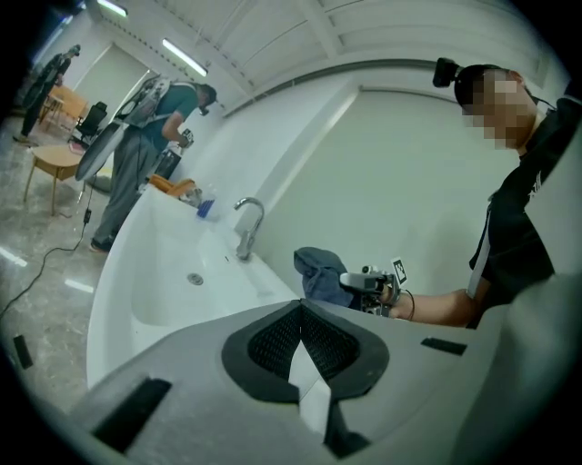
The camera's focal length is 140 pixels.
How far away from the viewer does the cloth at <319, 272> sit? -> 21.7 cm
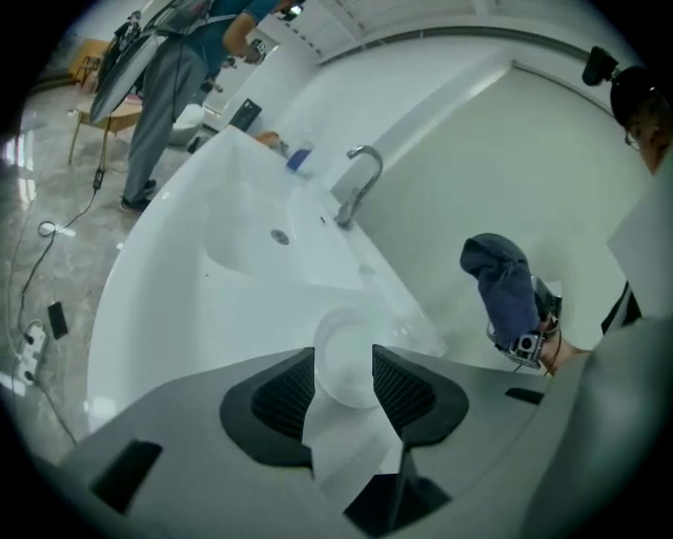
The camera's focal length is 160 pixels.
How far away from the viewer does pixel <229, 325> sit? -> 11.5 cm
